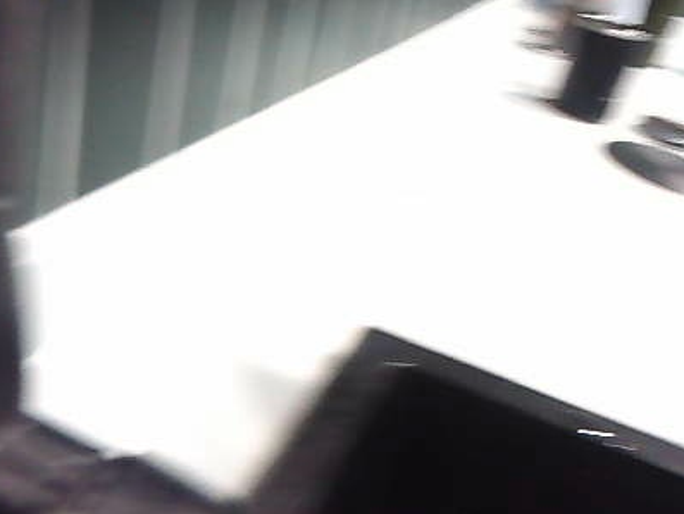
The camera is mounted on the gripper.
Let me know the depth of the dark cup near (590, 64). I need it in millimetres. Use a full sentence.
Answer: Looking through the camera, the dark cup near (590, 64) is about 877 mm away.
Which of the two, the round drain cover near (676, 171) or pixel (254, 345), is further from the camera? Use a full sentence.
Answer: In terms of distance to the camera, between the round drain cover near (676, 171) and pixel (254, 345) the larger belongs to the round drain cover near (676, 171).
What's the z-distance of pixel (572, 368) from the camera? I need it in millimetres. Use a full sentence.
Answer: From the lens, pixel (572, 368) is about 430 mm away.
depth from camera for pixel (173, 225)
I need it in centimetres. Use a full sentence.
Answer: From where the picture was taken, pixel (173, 225) is about 43.4 cm away.
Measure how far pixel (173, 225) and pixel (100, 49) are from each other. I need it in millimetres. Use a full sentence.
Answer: The straight-line distance between pixel (173, 225) and pixel (100, 49) is 130 mm.
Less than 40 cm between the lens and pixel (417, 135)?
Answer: no
